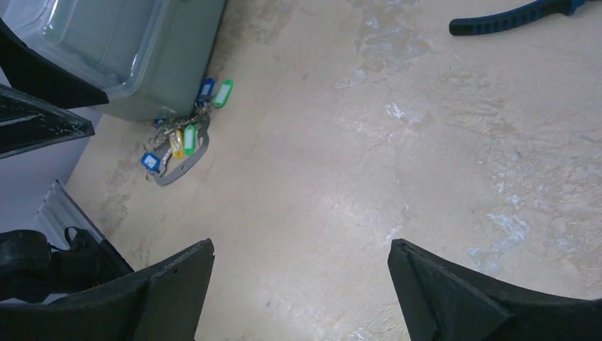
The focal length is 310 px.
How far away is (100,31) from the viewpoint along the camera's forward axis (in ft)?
1.25

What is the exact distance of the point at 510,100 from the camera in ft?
0.95

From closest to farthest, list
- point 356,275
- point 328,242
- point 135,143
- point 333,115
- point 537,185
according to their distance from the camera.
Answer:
point 537,185 < point 356,275 < point 328,242 < point 333,115 < point 135,143

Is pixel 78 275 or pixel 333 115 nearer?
pixel 333 115

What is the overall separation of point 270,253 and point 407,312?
0.27m

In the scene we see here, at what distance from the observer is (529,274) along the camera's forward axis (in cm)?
24.8

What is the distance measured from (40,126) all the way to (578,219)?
431 millimetres

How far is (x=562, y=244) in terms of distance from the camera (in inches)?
9.56

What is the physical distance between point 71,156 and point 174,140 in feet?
1.12

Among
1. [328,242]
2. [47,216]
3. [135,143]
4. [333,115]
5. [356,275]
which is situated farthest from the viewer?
[47,216]

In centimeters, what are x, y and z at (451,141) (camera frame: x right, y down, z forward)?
(14.4, -3.3, 30.6)

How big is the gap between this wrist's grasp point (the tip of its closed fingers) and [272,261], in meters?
0.23

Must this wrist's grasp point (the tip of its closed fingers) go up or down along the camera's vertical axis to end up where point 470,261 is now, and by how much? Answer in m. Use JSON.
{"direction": "down", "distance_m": 0.041}

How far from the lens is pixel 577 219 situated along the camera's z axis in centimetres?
24.3

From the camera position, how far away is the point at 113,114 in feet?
1.83

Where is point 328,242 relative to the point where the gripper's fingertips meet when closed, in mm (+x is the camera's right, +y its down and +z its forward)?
(26, 39, 193)

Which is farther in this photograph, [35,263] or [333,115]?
[35,263]

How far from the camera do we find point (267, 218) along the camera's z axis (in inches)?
15.22

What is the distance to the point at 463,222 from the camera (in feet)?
0.92

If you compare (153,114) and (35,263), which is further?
(153,114)

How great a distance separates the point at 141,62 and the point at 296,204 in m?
0.29

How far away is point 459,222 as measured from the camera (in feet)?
0.93

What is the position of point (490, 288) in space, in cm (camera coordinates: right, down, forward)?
(4.8, 3.0, 7.9)

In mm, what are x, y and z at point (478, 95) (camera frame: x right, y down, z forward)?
(172, -78, 305)

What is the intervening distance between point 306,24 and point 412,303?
428mm

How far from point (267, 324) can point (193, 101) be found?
14.12 inches

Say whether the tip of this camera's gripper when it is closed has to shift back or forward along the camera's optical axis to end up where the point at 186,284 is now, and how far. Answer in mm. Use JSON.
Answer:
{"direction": "back", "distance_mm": 36}
